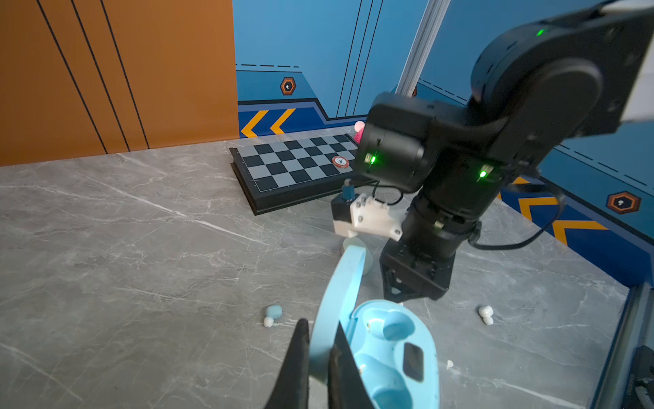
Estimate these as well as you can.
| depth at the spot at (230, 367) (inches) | 10.0 |
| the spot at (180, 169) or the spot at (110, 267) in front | spot at (110, 267) |
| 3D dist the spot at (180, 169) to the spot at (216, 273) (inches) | 9.8 |
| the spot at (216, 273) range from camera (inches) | 12.8 |
